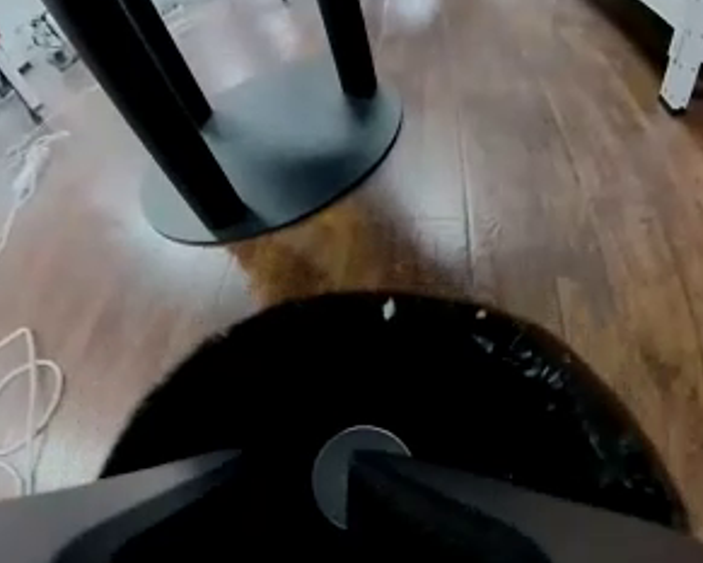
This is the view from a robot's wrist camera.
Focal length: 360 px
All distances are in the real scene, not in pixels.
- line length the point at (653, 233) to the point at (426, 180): 12.2 in
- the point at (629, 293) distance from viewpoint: 14.4 in
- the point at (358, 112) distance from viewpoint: 24.7 in
